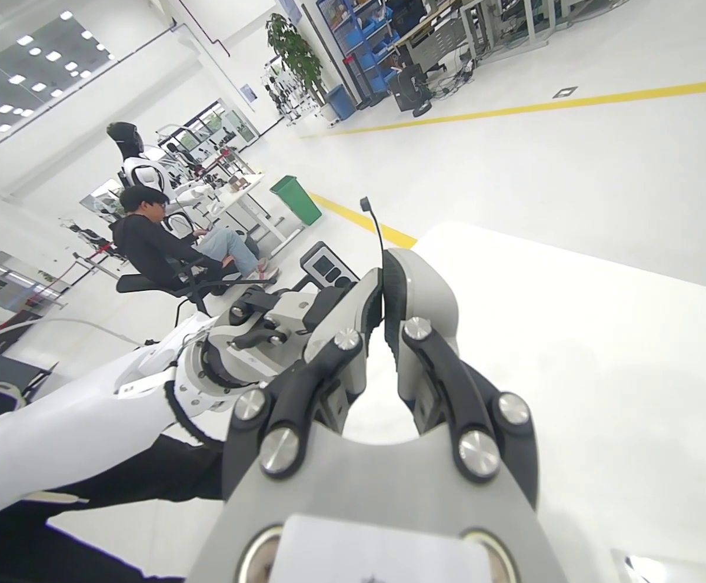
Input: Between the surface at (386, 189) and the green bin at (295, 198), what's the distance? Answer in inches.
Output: 35.5 in
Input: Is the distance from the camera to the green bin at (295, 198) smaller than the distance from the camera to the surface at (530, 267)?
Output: no
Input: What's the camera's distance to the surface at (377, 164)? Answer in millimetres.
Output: 2757 mm
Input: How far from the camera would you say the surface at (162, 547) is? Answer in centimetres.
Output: 148.3 cm
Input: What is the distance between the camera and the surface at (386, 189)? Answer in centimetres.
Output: 228.9 cm
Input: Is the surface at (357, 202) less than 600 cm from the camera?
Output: yes
